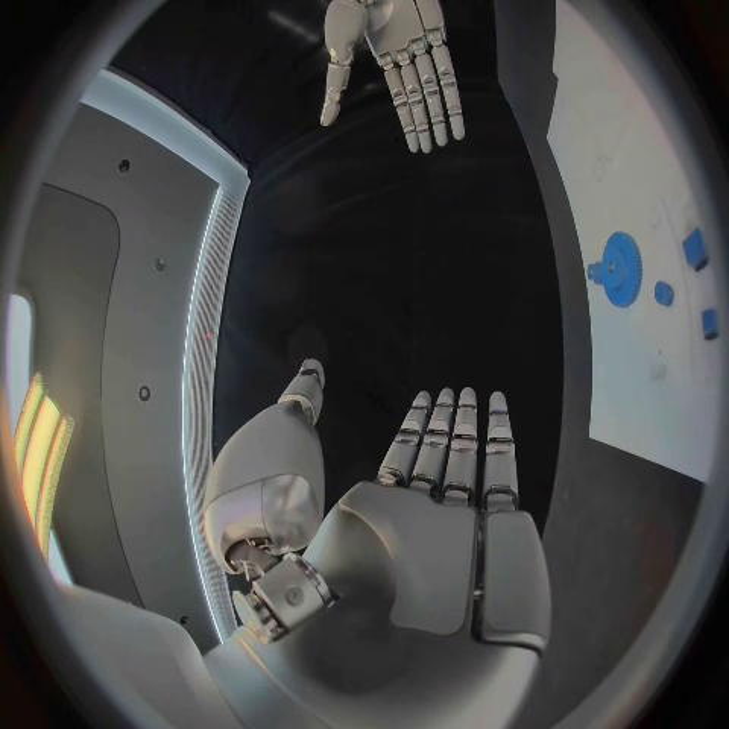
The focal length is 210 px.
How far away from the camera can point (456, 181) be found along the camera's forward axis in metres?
0.596

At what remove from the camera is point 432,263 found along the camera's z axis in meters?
0.609

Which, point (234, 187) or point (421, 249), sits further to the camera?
point (234, 187)

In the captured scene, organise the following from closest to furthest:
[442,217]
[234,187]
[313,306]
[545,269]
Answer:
[545,269] → [442,217] → [313,306] → [234,187]

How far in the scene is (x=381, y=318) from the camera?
661mm

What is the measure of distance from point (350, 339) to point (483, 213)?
0.576 metres

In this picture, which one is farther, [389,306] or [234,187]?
[234,187]

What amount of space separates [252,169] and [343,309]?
1.474 m

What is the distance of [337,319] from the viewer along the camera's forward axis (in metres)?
0.730

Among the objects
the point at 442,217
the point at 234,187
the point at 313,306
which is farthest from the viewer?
the point at 234,187

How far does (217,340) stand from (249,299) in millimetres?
345

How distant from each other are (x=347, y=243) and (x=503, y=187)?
24.01 inches

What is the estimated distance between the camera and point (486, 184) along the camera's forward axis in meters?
0.551

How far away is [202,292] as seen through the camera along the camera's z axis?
0.986 metres

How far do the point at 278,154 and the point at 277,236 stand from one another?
2.243 feet

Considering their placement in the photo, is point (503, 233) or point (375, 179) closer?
point (503, 233)

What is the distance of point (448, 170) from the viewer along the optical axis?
2.001 feet

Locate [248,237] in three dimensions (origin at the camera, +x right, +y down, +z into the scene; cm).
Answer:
(-75.0, -64.2, 108.5)

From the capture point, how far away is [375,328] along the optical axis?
66.6cm

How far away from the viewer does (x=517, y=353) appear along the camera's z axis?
485 millimetres

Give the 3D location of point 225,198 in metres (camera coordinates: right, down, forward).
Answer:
(-1.017, -0.957, 1.090)

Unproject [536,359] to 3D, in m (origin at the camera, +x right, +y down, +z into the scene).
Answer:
(0.472, -0.012, 0.459)

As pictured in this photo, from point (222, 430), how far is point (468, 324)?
126.0 cm
